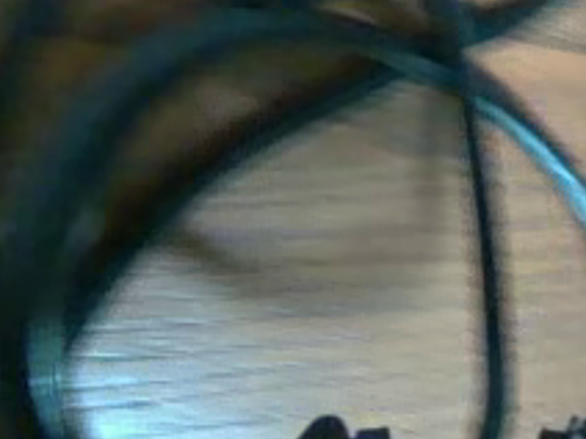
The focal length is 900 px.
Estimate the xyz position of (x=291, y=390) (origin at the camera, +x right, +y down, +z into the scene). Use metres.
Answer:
(0.001, 0.026, 0.142)

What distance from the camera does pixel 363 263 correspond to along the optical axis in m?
0.142

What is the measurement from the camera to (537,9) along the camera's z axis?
146 mm

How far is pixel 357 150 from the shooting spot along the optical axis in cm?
13.8

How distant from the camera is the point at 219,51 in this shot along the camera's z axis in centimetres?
12.8

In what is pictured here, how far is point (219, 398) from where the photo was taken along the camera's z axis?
137 millimetres

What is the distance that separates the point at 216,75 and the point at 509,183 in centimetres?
5.4

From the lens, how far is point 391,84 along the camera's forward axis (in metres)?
0.138

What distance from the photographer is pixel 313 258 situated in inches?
5.47

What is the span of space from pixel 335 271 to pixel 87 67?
0.154ft

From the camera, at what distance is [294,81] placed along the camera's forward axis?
13.3 cm

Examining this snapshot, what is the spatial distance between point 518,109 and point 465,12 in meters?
0.019

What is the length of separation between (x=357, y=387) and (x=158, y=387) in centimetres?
3.1

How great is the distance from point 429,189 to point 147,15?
0.051 metres

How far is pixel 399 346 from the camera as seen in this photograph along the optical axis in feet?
0.483

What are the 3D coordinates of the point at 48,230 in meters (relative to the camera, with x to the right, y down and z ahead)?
(-0.031, 0.001, 0.124)

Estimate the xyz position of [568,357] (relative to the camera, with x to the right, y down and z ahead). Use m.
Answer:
(0.051, 0.026, 0.161)
